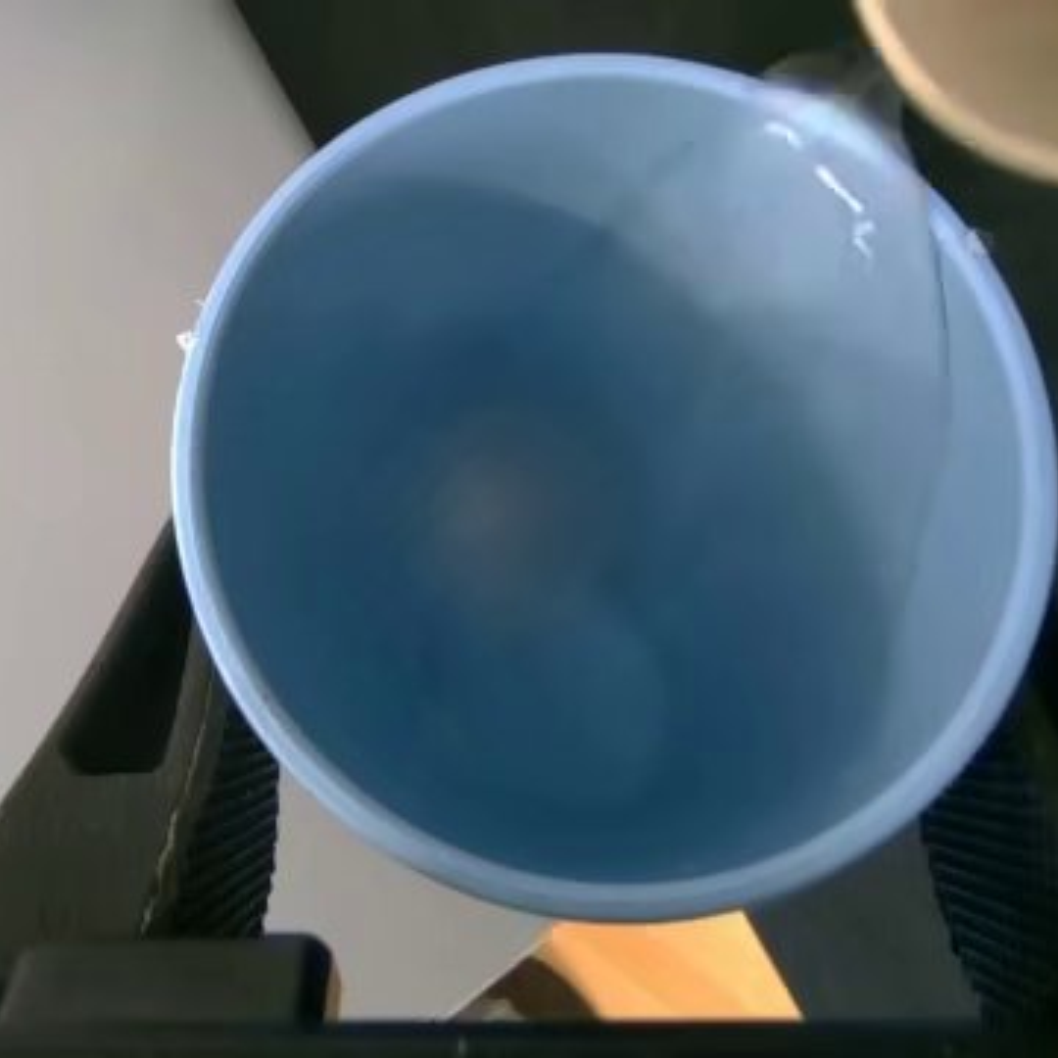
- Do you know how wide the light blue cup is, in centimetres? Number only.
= 7.0
